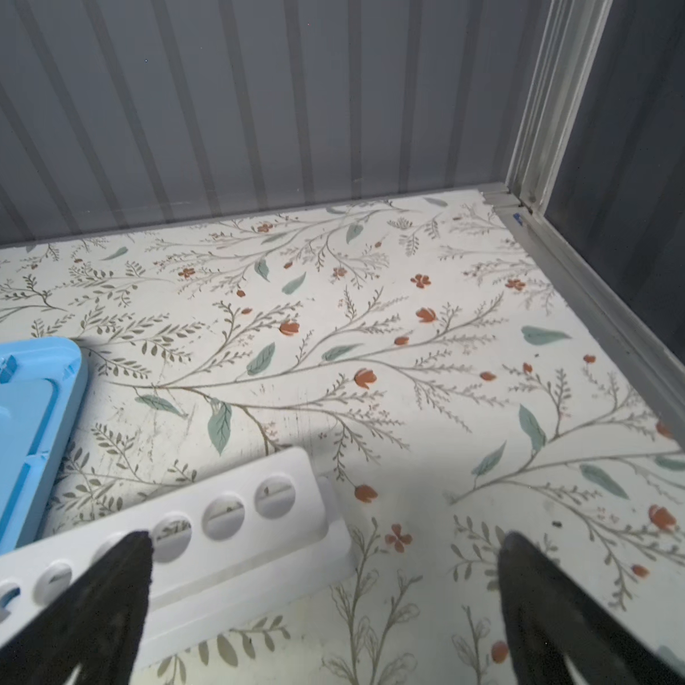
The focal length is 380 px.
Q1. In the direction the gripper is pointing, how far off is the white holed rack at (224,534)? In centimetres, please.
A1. Approximately 4.3 centimetres

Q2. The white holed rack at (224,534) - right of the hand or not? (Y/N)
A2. N

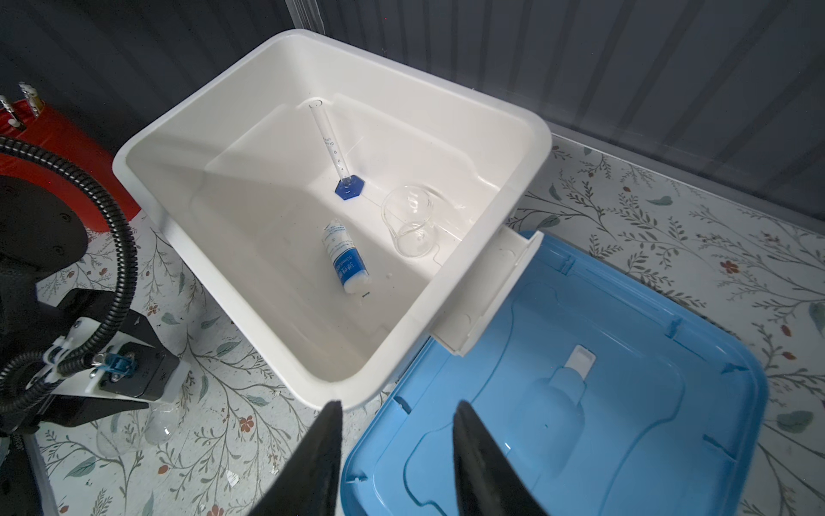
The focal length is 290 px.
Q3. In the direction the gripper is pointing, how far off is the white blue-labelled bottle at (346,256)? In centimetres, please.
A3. Approximately 24.6 centimetres

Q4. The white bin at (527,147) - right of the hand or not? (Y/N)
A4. Y

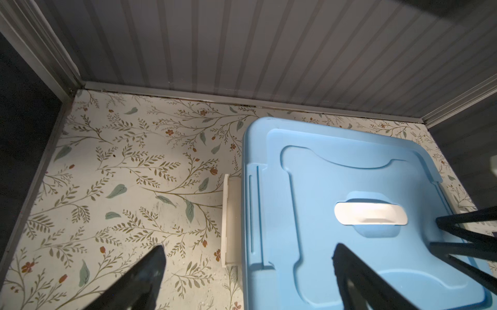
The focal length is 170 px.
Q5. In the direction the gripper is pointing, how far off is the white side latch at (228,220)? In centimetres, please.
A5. Approximately 8.1 centimetres

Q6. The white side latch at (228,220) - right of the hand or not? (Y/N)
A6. N

